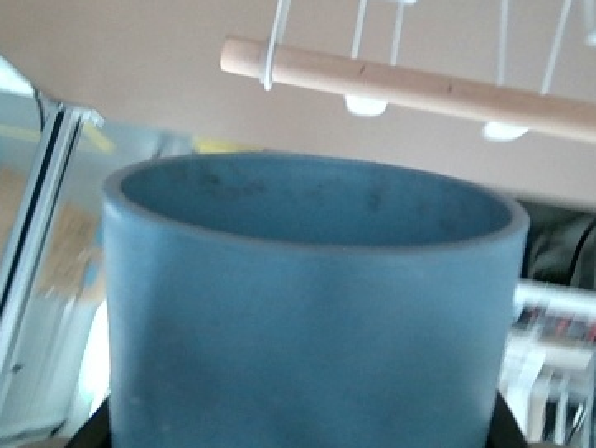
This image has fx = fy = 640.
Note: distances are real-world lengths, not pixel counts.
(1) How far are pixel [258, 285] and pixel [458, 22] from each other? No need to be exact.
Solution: About 458 millimeters
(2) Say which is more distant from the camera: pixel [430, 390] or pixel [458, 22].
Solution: Pixel [458, 22]
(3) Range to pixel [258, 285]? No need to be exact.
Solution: About 89 millimeters
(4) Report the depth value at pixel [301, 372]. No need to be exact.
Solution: About 93 millimeters
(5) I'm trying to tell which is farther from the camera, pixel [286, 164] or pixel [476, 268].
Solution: Pixel [286, 164]
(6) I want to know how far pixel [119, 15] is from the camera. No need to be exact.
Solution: About 606 millimeters
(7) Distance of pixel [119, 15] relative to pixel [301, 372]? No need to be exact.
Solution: About 583 millimeters
